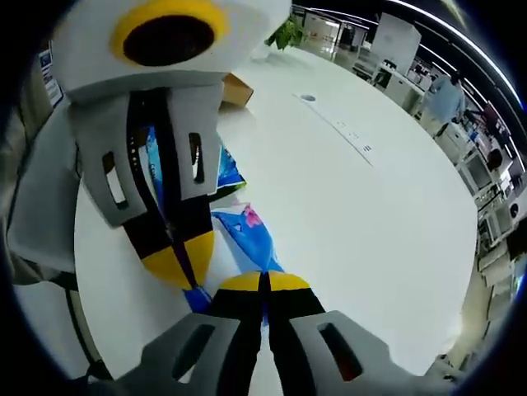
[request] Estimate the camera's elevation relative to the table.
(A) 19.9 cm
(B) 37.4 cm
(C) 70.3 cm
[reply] A
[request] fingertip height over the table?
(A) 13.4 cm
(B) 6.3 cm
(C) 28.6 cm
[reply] B
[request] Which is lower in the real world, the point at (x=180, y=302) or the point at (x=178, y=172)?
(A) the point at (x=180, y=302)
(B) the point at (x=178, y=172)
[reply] A
